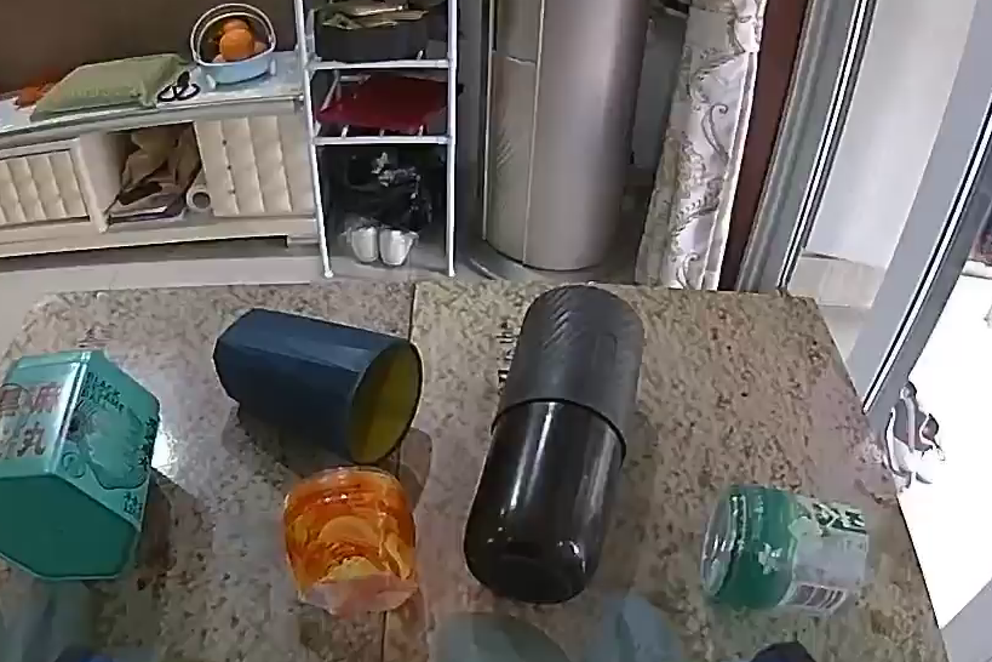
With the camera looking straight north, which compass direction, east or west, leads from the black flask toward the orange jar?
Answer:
west
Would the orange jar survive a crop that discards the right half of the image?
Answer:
yes
